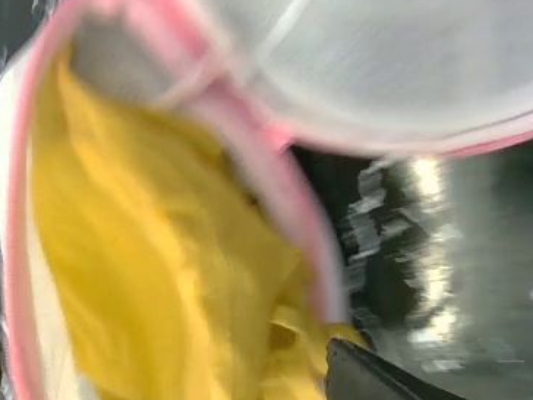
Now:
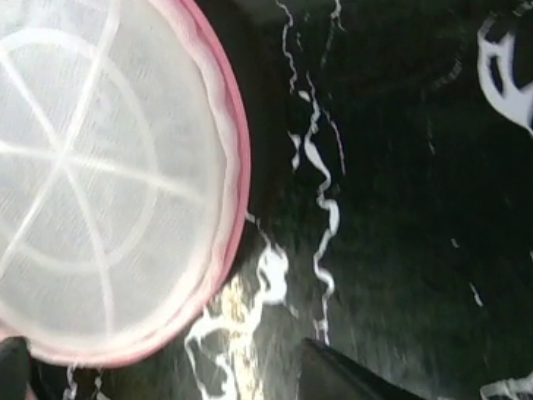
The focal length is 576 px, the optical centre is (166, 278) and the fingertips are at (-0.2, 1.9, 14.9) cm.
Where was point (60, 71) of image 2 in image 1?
out of view
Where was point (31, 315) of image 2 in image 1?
[335, 87]
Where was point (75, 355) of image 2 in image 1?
[405, 140]
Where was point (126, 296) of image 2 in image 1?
[501, 50]
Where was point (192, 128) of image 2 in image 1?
out of view
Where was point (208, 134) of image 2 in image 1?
out of view
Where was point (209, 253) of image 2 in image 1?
out of view
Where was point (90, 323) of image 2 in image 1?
[433, 92]
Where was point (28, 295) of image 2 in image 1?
[331, 58]
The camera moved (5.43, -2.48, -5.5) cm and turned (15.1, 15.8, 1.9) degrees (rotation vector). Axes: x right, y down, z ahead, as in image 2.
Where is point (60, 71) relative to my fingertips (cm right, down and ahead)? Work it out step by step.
Match in image 1: out of view, so can't triangulate
Depth by eye ~ 20.0 cm
Right of the camera = (x - centre x) * depth / focal length = (60 - 166) * 20.0 / 576 = -3.7 cm
Down from the camera = (y - centre y) * depth / focal length = (71 - 278) * 20.0 / 576 = -7.2 cm
Offset = (right, down, depth) - fingertips = (-3.7, -7.2, 20.0) - (-0.2, 1.9, 14.9) = (-3.5, -9.1, 5.1) cm
Between the fingers? no
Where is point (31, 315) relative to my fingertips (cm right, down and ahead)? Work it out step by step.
Match in image 1: (335, 87)
Lens distortion: small
Without the rotation = (335, 87) rotated by (-15.1, -15.8, -1.9) degrees = (163, 248)
Parallax in x = 163 - 31 = 132 px
Pixels from centre = 163 - 166 = -3 px
Depth = (focal length * move right - pixels from centre * move ahead) / parallax = (576 * 5.43 - (-3) * (-5.5)) / 132 = (3127.68 - 16.5) / 132 = 3111.18 / 132 = 23.6 cm
Right of the camera = (x - centre x) * depth / focal length = (31 - 166) * 23.6 / 576 = -5.5 cm
Down from the camera = (y - centre y) * depth / focal length = (315 - 278) * 23.6 / 576 = 1.5 cm
Offset = (right, down, depth) - fingertips = (-5.5, 1.5, 23.6) - (-0.2, 1.9, 14.9) = (-5.3, -0.4, 8.7) cm
Between the fingers? no
